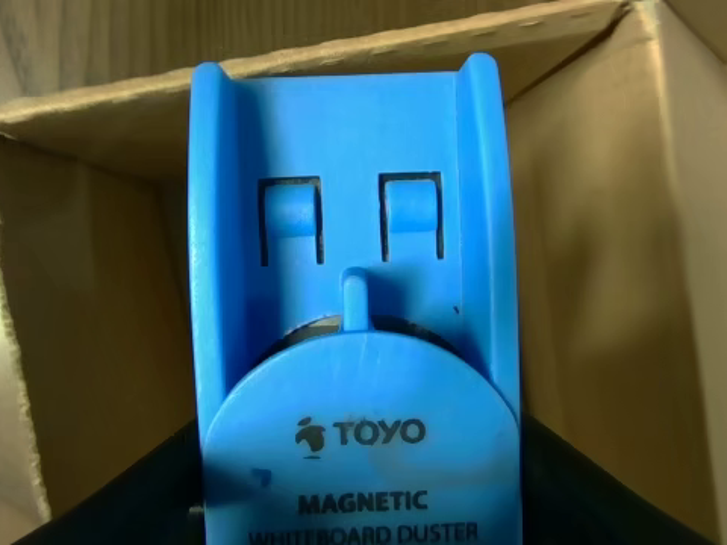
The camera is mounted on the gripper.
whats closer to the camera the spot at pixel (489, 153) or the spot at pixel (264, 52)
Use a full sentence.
Depth-wise, of the spot at pixel (489, 153) and the spot at pixel (264, 52), the nearer is the spot at pixel (489, 153).

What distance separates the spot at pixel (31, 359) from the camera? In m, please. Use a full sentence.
Seen from the camera, the spot at pixel (31, 359) lies at a depth of 0.11 meters.

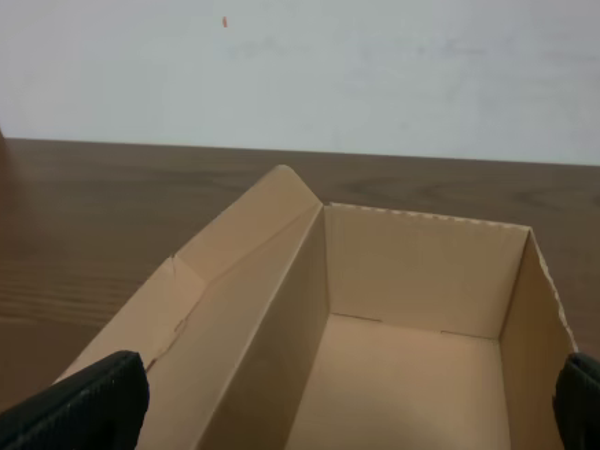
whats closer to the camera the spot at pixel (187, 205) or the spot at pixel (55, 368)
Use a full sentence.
Depth-wise, of the spot at pixel (187, 205) and the spot at pixel (55, 368), the nearer is the spot at pixel (55, 368).

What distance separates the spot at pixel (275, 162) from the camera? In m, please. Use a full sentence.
Seen from the camera, the spot at pixel (275, 162) lies at a depth of 0.59 meters.

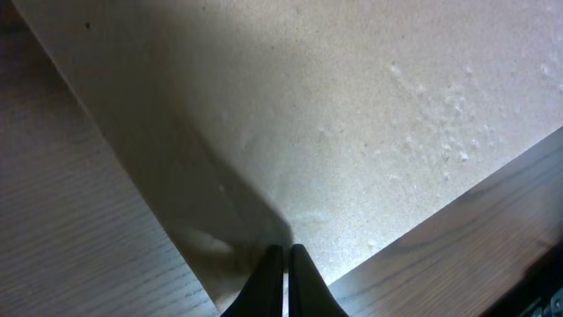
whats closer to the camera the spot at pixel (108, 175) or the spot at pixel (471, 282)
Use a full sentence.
Depth-wise, of the spot at pixel (108, 175) and the spot at pixel (471, 282), the nearer is the spot at pixel (108, 175).

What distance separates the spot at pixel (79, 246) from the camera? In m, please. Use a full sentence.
Seen from the camera, the spot at pixel (79, 246) lies at a depth of 0.16 meters.

